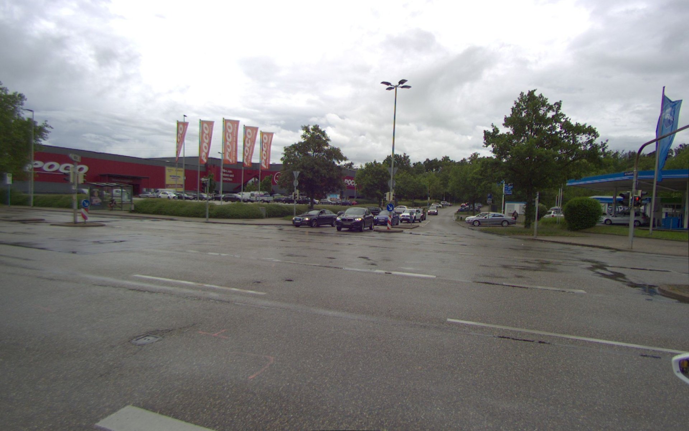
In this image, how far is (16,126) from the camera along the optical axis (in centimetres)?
4135

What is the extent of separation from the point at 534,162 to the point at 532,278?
70.0ft

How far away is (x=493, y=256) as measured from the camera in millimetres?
11422

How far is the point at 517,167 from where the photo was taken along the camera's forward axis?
29.4 meters

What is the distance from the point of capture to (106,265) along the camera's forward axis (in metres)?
7.16

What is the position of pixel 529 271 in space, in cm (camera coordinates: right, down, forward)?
(453, 129, 881)

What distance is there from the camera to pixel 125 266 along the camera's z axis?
23.4 feet

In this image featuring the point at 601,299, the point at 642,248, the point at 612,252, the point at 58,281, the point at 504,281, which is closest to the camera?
the point at 58,281

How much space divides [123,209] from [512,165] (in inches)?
1410

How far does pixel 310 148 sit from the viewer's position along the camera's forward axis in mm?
37857

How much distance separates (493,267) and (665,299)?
3.37 m

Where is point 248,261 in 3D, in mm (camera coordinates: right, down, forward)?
(-2392, 1009, 8524)

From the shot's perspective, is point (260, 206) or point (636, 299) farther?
point (260, 206)

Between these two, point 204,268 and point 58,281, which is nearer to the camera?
point 58,281

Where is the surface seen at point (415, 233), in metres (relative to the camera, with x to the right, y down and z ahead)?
(4.01, 0.85, 20.87)

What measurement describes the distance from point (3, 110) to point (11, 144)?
460 centimetres

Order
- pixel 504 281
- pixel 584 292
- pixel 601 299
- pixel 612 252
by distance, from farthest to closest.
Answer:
pixel 612 252 → pixel 504 281 → pixel 584 292 → pixel 601 299

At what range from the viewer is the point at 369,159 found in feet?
189

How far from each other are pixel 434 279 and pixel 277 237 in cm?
874

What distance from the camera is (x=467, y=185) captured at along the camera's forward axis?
53382mm

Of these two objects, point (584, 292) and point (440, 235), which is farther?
point (440, 235)

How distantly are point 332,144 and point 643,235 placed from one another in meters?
26.5

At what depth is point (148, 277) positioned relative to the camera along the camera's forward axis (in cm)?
633
